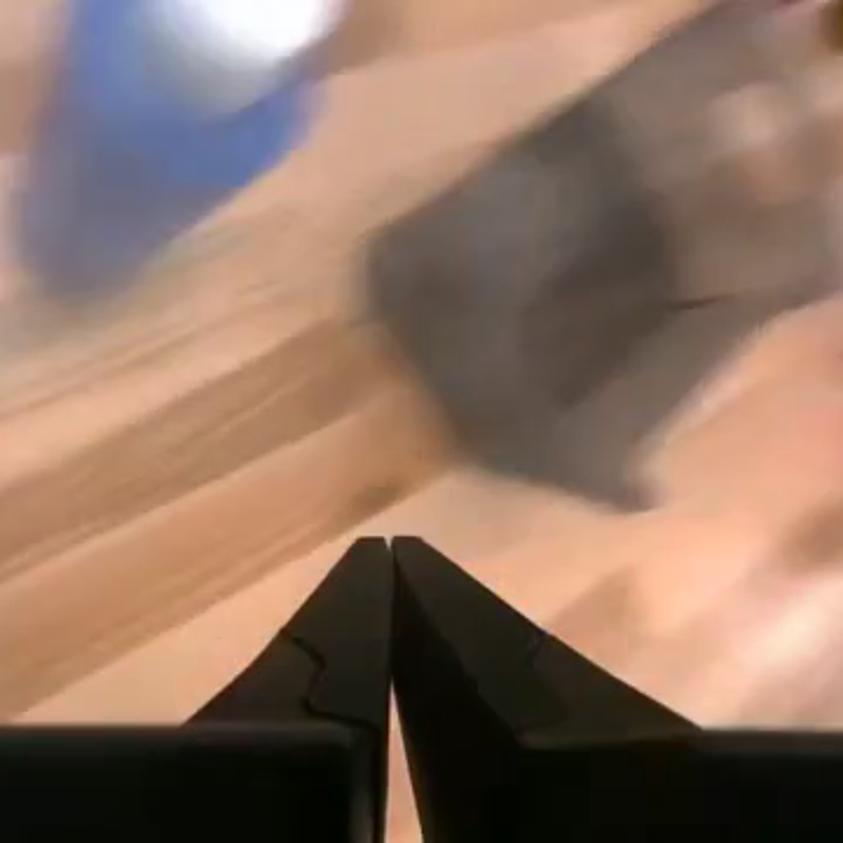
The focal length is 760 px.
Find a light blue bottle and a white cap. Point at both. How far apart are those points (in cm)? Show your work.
Light blue bottle: pixel (179, 106), depth ~ 28.9 cm
White cap: pixel (225, 45), depth ~ 29.7 cm
Difference across the image ~ 3.2 cm
Depth difference = 29.7 - 28.9 = 0.8 cm
Total distance = sqrt(difference across the image**2 + depth difference**2) = sqrt(3.2**2 + 0.8**2) = 3.3 cm
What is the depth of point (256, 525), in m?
0.303
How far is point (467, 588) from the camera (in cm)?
8.7
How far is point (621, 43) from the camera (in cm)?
39.9
